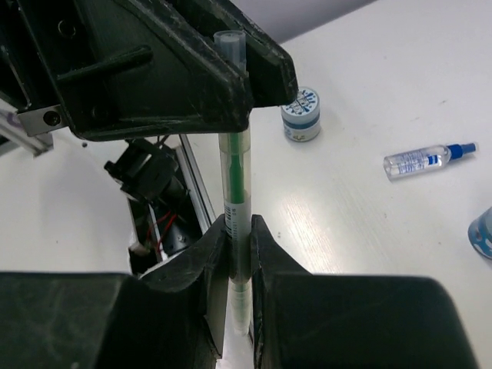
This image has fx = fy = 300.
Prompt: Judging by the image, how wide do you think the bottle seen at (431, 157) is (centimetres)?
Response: 4 cm

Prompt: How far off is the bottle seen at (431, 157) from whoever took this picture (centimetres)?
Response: 44 cm

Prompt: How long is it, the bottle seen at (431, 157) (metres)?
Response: 0.13 m

